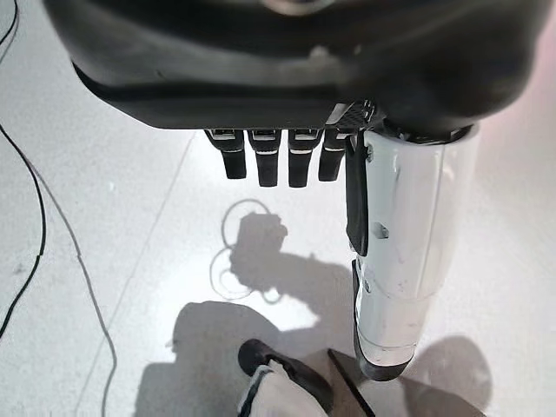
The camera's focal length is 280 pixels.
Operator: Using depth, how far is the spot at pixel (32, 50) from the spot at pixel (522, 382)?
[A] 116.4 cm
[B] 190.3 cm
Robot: [A] 116.4 cm
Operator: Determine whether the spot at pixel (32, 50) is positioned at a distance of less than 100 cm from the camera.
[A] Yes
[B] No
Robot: [A] Yes
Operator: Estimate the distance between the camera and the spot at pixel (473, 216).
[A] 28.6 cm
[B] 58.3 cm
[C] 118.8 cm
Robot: [B] 58.3 cm
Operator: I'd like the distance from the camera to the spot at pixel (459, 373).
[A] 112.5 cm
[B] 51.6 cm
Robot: [B] 51.6 cm
